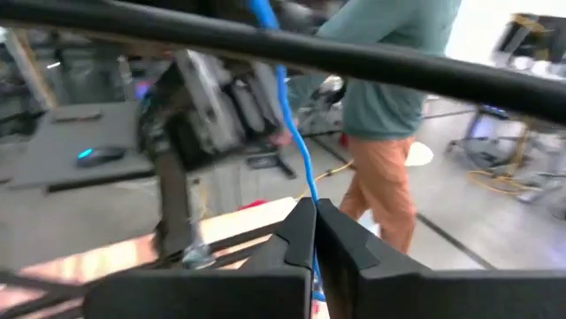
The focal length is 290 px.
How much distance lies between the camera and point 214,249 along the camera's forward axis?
750 millimetres

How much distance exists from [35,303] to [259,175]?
1978 mm

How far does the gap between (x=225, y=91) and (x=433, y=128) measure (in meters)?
4.28

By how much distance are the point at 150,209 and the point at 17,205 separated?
2.913 feet

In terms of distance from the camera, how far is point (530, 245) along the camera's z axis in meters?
2.05

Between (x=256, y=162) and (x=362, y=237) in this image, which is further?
(x=256, y=162)

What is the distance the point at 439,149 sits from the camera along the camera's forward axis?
3307 mm

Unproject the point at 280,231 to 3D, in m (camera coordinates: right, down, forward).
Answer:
(-0.002, 0.019, 0.075)

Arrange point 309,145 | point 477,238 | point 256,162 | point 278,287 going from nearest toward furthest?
point 278,287 < point 477,238 < point 256,162 < point 309,145

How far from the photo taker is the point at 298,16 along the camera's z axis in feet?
0.68

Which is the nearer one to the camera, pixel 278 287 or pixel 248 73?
pixel 278 287

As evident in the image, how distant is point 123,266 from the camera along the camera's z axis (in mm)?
689

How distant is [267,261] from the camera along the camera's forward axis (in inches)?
2.38

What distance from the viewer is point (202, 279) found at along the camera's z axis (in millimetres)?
35

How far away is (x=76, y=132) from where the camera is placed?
0.97 meters

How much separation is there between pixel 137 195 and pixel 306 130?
1.96 metres

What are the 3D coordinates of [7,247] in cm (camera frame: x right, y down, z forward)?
(-161.8, 50.2, 163.1)
